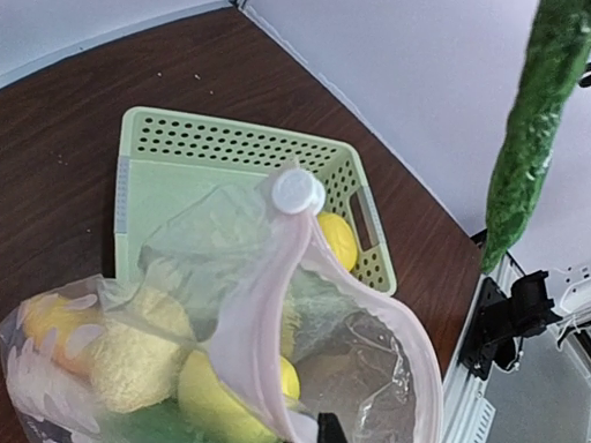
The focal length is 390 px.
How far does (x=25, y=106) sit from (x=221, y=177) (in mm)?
272

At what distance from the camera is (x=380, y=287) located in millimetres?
434

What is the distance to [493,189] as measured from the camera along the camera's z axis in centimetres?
18.2

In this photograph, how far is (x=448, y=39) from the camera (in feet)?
1.863

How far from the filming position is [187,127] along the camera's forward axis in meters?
0.409

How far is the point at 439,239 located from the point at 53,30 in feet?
2.253

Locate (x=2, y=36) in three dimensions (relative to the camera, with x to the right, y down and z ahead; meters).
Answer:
(-0.365, -0.230, 0.353)

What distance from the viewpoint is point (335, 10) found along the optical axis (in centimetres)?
64.5

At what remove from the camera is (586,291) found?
42.5 cm

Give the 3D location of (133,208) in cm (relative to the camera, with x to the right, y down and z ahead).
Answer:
(-17.8, -1.5, 40.3)

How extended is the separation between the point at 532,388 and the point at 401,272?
374 mm

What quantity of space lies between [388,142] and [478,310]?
1.182 ft

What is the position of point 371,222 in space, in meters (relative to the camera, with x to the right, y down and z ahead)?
(0.090, 0.001, 0.459)

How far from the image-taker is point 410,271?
1.865 ft

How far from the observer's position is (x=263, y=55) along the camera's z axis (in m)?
0.648

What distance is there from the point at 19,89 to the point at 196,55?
0.913 ft

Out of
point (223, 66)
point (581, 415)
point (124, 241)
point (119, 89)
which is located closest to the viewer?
point (124, 241)

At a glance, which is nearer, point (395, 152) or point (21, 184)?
point (21, 184)

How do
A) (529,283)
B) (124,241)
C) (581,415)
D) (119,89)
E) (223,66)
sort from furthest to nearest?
1. (581,415)
2. (223,66)
3. (529,283)
4. (119,89)
5. (124,241)

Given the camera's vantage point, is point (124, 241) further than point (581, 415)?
No

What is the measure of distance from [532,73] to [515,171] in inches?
1.93

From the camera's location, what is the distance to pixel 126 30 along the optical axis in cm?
52.7

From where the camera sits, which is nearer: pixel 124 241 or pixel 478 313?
pixel 124 241
